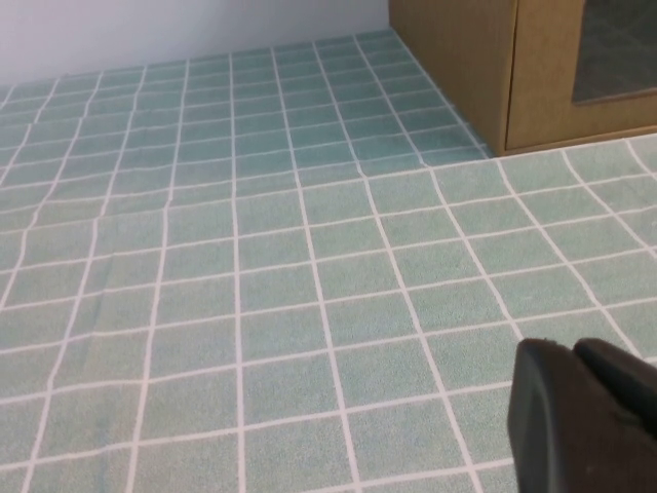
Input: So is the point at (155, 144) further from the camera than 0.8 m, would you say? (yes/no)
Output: no
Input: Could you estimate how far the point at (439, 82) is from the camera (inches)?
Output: 22.6 in
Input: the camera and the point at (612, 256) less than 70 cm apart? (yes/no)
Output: yes
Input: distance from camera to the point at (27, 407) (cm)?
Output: 30.5 cm
